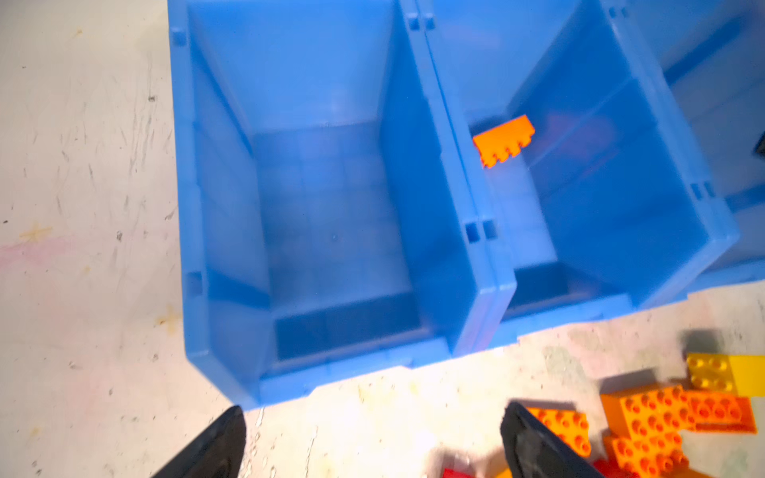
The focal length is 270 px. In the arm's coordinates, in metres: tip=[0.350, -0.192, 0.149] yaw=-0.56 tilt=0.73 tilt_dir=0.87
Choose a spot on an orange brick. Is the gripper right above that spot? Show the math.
Orange brick: pixel (646, 412)
Where the gripper would land: (358, 371)
Offset right in the image: about 0.248 m
Offset up in the image: about -0.039 m
Image right, in the arm's axes = (cos(yaw), sin(yaw)) = (cos(-0.56), sin(-0.56)) = (0.847, -0.531)
Image up, in the arm's axes = (-sin(yaw), cos(yaw)) = (0.531, 0.847)
Move = offset right * image right + offset up * image up = 0.248 * (0.847, -0.531) + (-0.039) * (0.531, 0.847) = (0.189, -0.165) m
New position = tip + move = (0.350, -0.192) + (0.189, -0.165) = (0.539, -0.357) m
Length of the move = sqrt(0.189^2 + (-0.165)^2) = 0.251 m
Lined up (within 0.02 m)? 0.251 >= 0.02, so no
